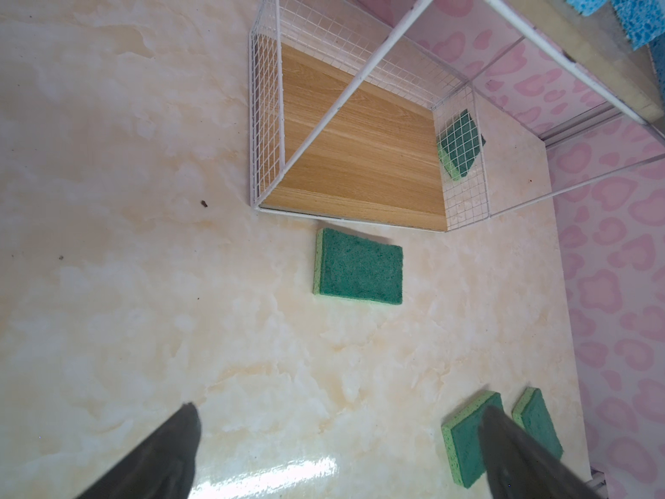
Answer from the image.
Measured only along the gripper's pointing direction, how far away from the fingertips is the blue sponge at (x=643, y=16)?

~156mm.

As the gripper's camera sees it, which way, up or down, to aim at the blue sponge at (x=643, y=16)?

Up.

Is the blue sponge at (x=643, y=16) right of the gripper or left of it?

Right.

